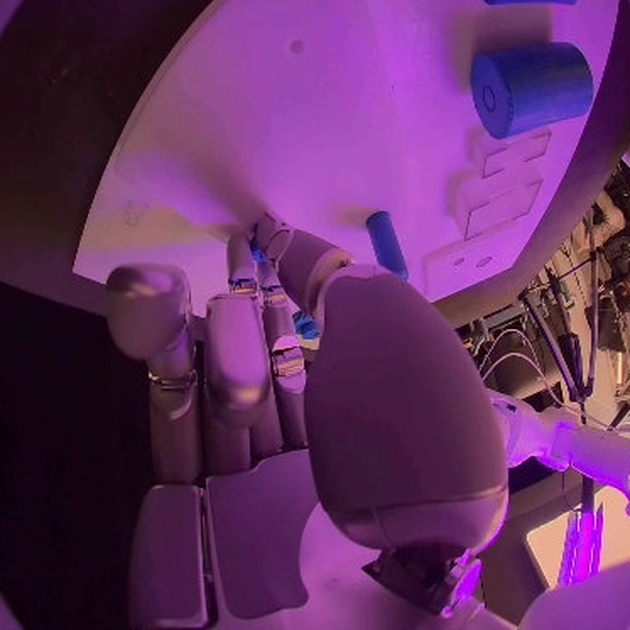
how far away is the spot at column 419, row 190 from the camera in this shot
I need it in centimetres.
13.4

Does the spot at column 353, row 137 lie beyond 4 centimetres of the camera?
yes

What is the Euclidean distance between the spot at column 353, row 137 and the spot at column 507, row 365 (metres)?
1.709

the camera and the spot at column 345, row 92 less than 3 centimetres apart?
no

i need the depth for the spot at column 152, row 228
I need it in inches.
4.9

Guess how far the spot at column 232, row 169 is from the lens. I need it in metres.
0.098

